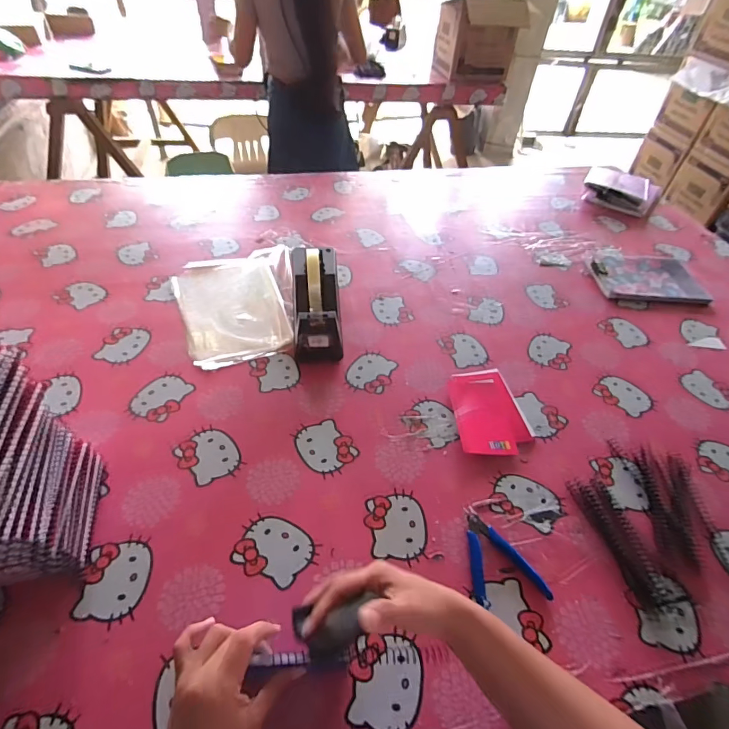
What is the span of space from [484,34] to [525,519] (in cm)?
200.1

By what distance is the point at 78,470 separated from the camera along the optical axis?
0.48 meters

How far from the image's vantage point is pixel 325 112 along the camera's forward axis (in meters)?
1.63

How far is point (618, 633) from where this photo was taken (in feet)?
1.47

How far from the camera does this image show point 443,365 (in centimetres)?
69.3

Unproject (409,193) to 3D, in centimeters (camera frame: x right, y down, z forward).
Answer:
(12.2, -46.0, 112.3)

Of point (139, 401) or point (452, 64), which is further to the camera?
point (452, 64)

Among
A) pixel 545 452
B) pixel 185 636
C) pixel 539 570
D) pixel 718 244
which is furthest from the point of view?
pixel 718 244

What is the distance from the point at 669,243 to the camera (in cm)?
101.6

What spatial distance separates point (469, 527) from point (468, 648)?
16.2 cm

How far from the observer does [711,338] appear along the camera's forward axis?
2.542ft

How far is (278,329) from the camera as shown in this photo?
0.69 meters

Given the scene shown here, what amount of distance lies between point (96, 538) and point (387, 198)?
94.4cm

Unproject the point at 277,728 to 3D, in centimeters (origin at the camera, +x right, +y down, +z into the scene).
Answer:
(-8.0, 33.2, 38.2)

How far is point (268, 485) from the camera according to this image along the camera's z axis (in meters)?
0.54

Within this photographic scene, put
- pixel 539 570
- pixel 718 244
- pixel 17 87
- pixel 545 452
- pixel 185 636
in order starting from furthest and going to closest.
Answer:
pixel 17 87 → pixel 718 244 → pixel 545 452 → pixel 539 570 → pixel 185 636

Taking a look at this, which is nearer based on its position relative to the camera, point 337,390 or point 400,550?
point 400,550

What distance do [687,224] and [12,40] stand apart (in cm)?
256.4

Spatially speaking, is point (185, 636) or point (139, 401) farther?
point (139, 401)

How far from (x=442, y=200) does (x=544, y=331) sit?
512 mm

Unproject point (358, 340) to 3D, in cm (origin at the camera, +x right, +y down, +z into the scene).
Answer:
(-1.1, -4.1, 72.0)

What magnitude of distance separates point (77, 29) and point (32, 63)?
1.223 ft

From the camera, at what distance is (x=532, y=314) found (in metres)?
0.80
